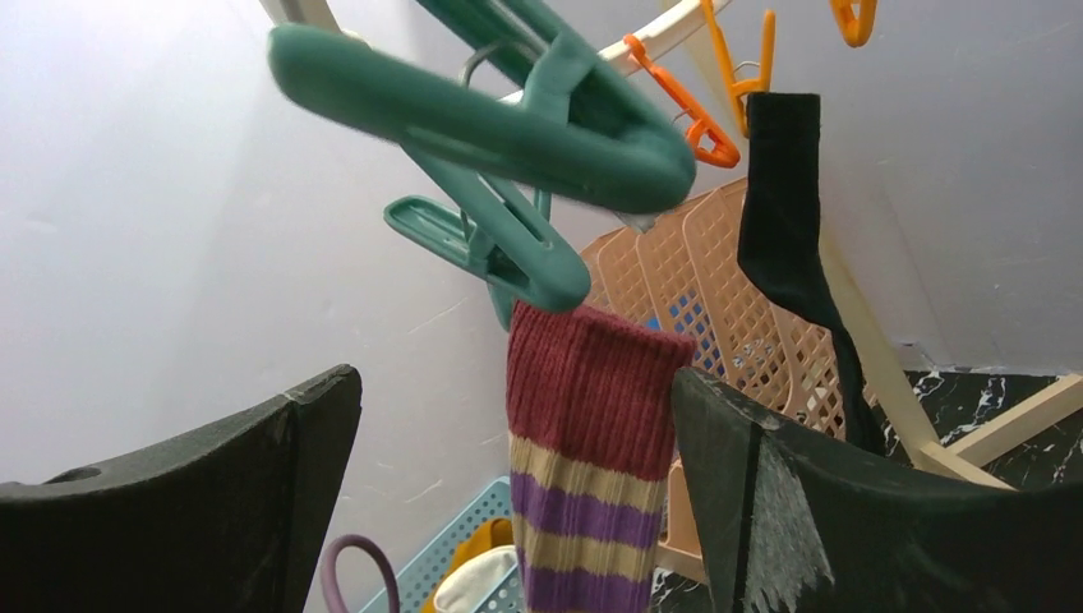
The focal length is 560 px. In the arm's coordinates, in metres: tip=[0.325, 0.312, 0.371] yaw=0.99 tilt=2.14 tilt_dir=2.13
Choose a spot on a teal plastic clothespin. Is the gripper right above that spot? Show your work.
Teal plastic clothespin: pixel (512, 128)
Going straight down, the gripper lands at: (644, 565)
Offset right in the picture: about 0.033 m, after correcting for the viewing angle (in raw pixels, the point is left of the landing spot)
Offset up in the picture: about -0.049 m, after correcting for the viewing angle (in raw pixels, the point is above the landing spot)
Picture right, in the arm's axes = (cos(yaw), sin(yaw)) = (cos(0.99), sin(0.99)) = (0.549, 0.836)
Picture up, in the arm's axes = (-sin(yaw), cos(yaw)) = (-0.836, 0.549)
Move = offset right * picture right + offset up * picture up = 0.033 * (0.549, 0.836) + (-0.049) * (-0.836, 0.549) = (0.059, 0.001) m
New position = tip + move = (0.325, 0.312) + (0.059, 0.001) = (0.384, 0.313) m
Length of the move = sqrt(0.059^2 + 0.001^2) = 0.059 m
Lined up (within 0.02 m)? 0.059 >= 0.02, so no
